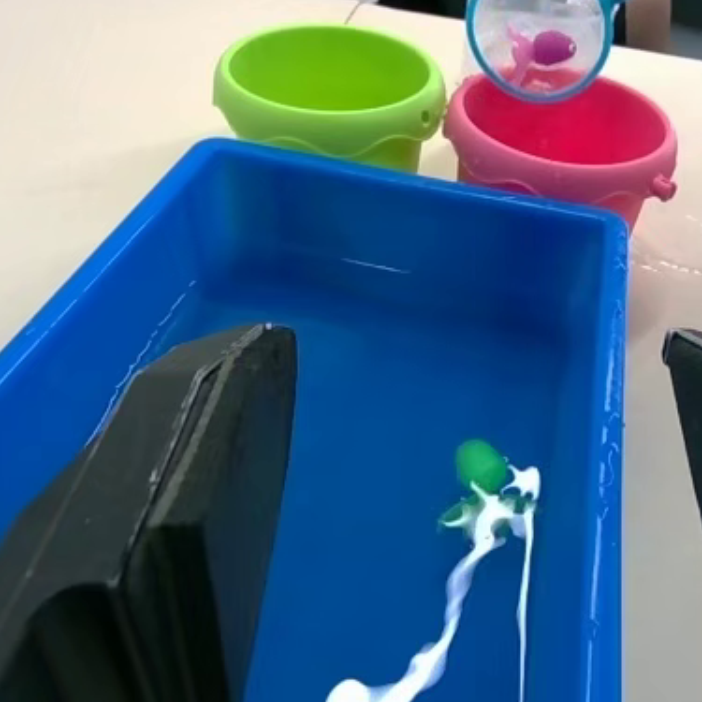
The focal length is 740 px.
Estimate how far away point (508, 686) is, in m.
0.211
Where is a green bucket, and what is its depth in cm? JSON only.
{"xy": [283, 72], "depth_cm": 38.7}
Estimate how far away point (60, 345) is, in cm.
23.2
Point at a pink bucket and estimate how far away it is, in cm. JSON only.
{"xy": [599, 146], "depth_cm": 37.8}
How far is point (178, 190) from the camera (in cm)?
28.8
